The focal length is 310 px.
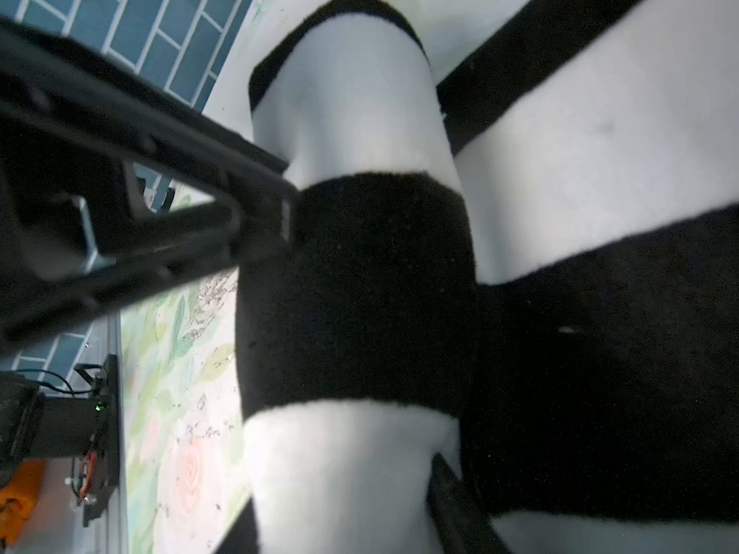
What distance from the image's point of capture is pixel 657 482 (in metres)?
0.075

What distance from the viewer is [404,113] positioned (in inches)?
3.86

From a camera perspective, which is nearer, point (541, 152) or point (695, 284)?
point (695, 284)

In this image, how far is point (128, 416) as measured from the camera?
0.343 m

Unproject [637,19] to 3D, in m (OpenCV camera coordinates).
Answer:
(0.090, -0.082, 0.114)

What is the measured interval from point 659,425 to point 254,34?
0.526 m

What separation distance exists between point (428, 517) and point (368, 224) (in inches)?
2.54

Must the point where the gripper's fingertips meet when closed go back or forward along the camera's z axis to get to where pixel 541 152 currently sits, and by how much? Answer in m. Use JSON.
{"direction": "forward", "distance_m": 0.027}

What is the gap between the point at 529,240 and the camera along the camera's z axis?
11.0 cm

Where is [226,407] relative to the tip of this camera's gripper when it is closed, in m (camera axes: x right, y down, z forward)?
(-0.098, 0.036, 0.123)

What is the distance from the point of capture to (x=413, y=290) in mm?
77

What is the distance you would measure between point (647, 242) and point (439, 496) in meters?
0.083

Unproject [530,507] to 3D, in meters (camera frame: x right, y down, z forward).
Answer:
(0.044, 0.059, 0.087)

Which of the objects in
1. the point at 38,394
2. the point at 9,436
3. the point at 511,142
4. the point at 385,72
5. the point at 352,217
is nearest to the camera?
the point at 352,217

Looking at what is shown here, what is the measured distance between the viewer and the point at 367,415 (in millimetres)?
65

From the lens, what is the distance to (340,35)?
0.364 ft

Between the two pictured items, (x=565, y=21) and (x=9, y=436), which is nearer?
(x=565, y=21)

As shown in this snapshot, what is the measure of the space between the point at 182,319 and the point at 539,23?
0.350 meters

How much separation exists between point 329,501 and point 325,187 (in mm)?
70

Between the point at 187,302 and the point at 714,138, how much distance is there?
1.217 ft

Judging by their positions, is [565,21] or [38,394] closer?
[565,21]

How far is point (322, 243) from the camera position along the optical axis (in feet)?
0.253

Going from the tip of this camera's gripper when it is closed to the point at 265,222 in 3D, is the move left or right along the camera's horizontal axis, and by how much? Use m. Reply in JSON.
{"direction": "left", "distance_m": 0.022}

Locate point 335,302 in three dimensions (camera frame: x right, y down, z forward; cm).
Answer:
(-0.8, 0.6, 7.2)

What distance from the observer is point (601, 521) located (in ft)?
0.258

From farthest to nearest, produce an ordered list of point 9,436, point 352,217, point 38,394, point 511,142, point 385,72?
point 38,394 > point 9,436 > point 511,142 > point 385,72 > point 352,217

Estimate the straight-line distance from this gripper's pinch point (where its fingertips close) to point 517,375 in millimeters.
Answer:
57
